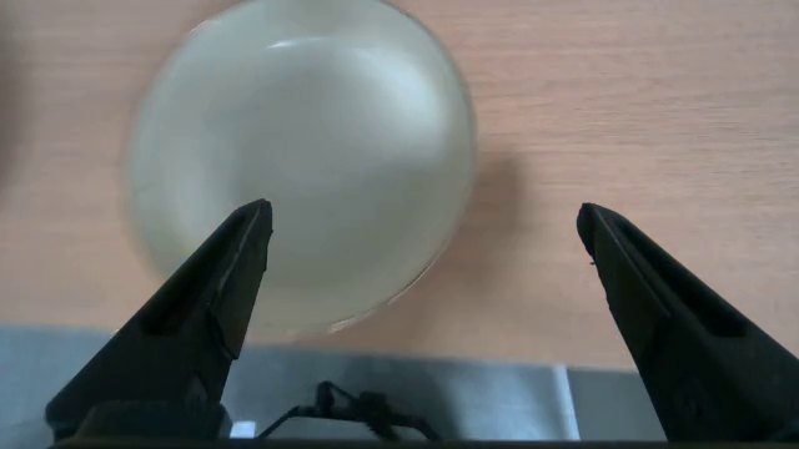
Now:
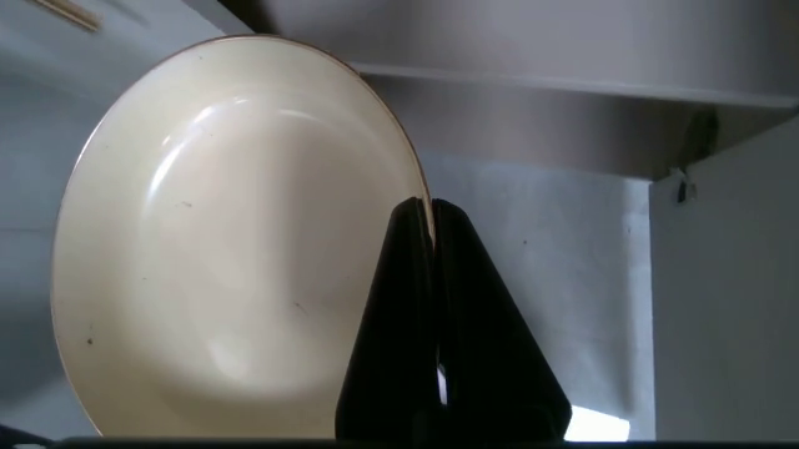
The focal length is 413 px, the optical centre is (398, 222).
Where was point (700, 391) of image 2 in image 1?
out of view
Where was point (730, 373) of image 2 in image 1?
out of view
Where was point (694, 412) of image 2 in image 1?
out of view
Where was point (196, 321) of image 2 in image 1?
out of view
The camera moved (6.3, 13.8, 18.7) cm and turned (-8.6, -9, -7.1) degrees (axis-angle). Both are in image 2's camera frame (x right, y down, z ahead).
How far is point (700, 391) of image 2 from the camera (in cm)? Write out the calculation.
Same point in image 1: out of view, so can't triangulate
Depth ~ 40.4 cm
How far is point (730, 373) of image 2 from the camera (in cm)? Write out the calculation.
Same point in image 1: out of view, so can't triangulate
Depth ~ 34.4 cm
